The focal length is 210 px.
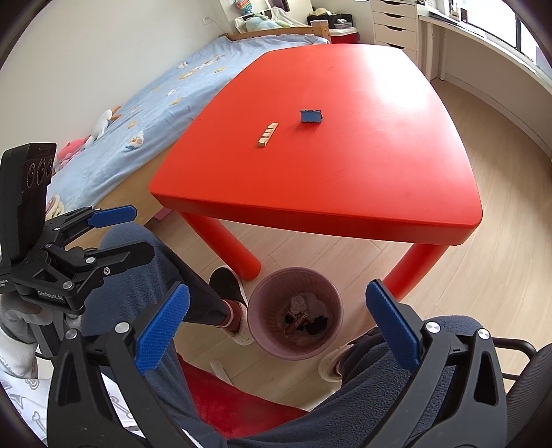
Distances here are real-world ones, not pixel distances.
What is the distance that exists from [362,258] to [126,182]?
2.855 feet

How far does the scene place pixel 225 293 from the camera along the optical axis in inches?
25.02

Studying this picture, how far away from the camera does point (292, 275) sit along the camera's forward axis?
0.495 metres

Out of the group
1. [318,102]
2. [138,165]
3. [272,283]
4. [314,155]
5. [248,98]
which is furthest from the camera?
[138,165]

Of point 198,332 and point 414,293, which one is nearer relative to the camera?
point 414,293

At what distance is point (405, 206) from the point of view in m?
0.195

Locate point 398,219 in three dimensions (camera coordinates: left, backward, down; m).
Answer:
(-0.125, -0.191, -0.004)

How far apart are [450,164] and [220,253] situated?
1.770 ft

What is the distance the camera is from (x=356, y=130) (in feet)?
0.889

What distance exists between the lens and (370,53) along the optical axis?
44.3cm

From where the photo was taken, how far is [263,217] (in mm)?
258

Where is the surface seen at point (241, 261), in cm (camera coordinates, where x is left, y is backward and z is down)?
(10.2, -61.5, 11.2)

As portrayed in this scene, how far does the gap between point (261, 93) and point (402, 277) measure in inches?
19.59

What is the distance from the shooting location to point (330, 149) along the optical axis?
262 millimetres

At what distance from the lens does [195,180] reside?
0.988 ft

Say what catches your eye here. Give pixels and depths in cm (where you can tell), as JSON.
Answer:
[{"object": "soft toys", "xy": [75, 147]}, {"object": "pale blue sheet", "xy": [144, 113], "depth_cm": 85.0}]

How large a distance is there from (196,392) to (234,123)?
47.9 centimetres

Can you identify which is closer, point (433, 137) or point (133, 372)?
point (133, 372)
